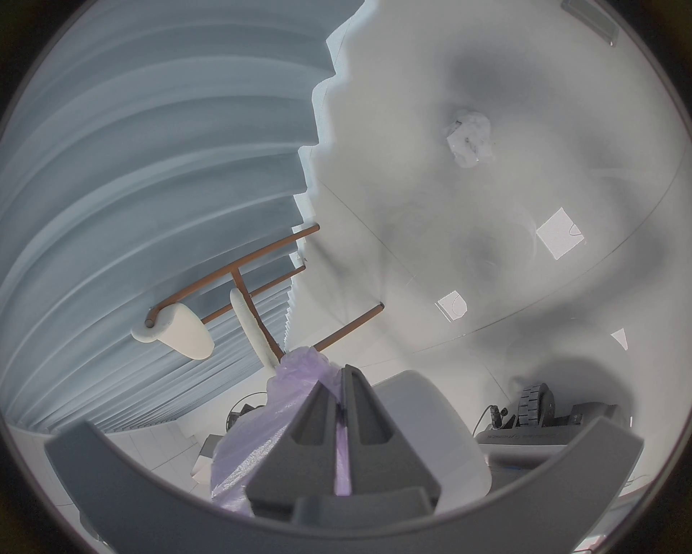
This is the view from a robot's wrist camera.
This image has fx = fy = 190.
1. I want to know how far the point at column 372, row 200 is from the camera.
Around 51.4 cm
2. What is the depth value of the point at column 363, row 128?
Around 41.3 cm
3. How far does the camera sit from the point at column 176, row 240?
Around 49.7 cm
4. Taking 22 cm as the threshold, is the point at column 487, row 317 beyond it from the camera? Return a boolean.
True
